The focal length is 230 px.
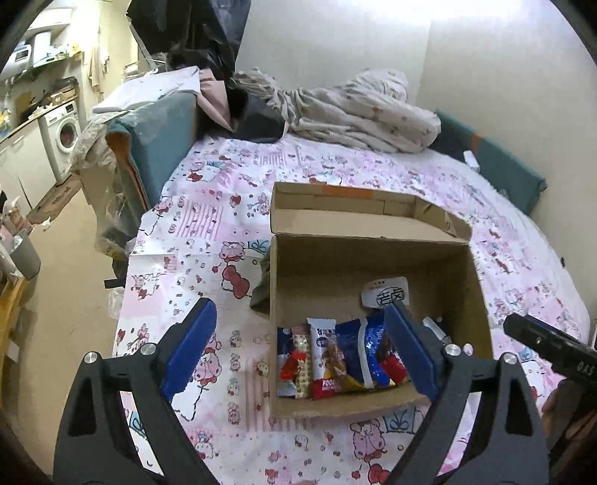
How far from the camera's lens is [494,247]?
491 millimetres

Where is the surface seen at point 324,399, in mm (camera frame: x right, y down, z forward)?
(28, 184, 216)

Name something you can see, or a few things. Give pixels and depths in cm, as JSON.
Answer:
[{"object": "open box", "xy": [373, 269], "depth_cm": 32.3}, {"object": "bed", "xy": [194, 261], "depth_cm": 36.5}]

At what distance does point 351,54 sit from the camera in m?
1.18

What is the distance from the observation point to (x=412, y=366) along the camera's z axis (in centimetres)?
7.4

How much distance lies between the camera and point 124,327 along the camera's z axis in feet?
0.90

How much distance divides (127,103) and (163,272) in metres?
0.62

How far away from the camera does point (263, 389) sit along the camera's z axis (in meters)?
0.24

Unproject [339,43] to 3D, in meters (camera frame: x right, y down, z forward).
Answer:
(0.266, -1.327, 1.121)

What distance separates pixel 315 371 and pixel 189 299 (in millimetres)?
210

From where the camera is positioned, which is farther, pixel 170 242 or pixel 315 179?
pixel 315 179

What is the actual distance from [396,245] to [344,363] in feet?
0.52

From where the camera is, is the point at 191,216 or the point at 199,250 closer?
the point at 199,250

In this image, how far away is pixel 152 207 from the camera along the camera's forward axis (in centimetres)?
42.9

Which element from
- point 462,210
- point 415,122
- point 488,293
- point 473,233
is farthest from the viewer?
point 415,122

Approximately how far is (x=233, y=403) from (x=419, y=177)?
843mm

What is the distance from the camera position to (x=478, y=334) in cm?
22.8

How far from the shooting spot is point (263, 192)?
0.51 m
